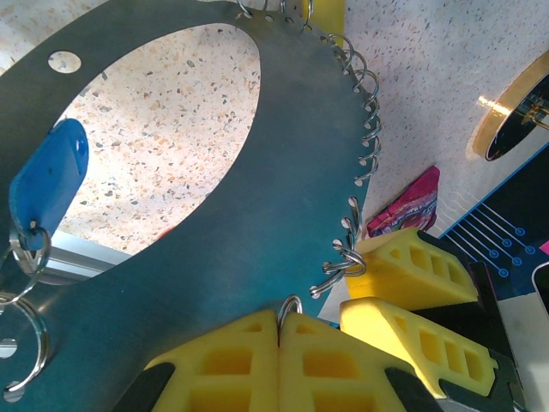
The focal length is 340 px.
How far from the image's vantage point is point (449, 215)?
0.645 metres

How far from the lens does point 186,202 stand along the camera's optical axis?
21.5cm

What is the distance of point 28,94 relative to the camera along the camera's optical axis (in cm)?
11.3

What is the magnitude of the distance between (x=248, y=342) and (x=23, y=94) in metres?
0.112

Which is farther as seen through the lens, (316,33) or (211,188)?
(211,188)

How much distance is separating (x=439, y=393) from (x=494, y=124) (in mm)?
398

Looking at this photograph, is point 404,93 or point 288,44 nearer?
point 288,44

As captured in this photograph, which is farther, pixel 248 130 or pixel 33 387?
pixel 248 130

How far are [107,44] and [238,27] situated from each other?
0.189ft

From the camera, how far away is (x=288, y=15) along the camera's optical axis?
0.540ft

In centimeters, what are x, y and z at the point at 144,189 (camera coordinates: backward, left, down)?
(-18.9, 7.4, -0.9)

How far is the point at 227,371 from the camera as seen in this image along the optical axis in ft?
0.237

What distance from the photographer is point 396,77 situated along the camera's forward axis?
252 millimetres

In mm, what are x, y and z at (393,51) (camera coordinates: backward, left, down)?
(-229, -82, -106)

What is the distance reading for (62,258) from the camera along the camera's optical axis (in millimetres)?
193

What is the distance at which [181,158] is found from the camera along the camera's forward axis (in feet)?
0.619

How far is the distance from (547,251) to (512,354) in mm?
712

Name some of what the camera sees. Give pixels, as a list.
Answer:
- keyring (257, 223)
- blue tag (49, 183)
